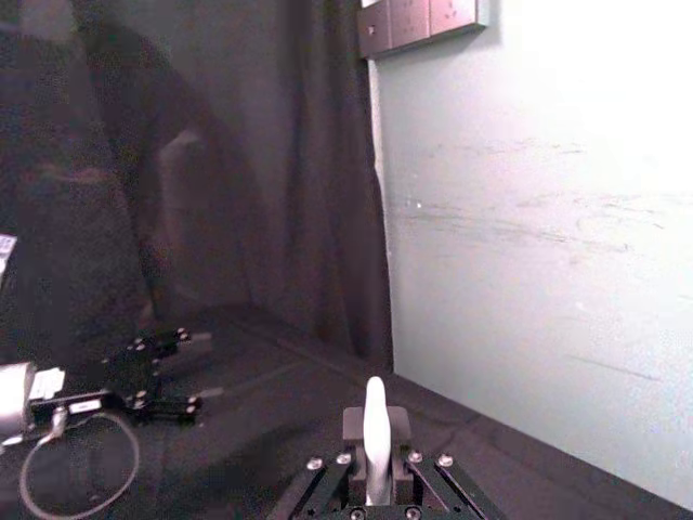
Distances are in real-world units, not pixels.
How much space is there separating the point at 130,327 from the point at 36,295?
0.165 m

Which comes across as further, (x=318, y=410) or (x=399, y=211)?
(x=399, y=211)

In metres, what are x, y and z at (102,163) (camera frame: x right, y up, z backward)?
(-0.422, 0.169, -0.733)

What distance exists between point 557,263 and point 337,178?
45.8 centimetres

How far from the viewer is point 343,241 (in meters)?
0.945

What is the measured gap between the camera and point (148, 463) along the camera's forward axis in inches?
17.65

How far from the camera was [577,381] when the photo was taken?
2.328ft

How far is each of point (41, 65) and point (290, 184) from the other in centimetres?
45.2

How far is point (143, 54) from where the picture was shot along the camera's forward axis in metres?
0.725

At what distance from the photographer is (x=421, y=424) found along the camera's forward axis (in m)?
0.473

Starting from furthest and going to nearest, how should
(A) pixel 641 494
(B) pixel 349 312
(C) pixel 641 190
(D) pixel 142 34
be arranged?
(B) pixel 349 312 → (D) pixel 142 34 → (C) pixel 641 190 → (A) pixel 641 494

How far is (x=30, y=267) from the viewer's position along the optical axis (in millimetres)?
710

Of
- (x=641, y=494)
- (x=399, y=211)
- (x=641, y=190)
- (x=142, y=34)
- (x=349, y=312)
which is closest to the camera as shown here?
(x=641, y=494)

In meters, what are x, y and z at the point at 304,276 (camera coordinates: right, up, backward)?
(-0.092, -0.036, -0.955)

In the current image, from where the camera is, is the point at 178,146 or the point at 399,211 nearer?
the point at 178,146

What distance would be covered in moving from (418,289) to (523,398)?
29.5 centimetres

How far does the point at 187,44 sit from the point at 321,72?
0.827ft

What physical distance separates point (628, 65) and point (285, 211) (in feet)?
2.063

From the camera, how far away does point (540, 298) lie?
2.378ft

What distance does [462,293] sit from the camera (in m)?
0.843

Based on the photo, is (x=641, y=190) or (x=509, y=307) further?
(x=509, y=307)

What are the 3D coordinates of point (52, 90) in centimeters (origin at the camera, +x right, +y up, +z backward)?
(-46.7, 27.1, -67.2)

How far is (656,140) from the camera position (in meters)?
0.557
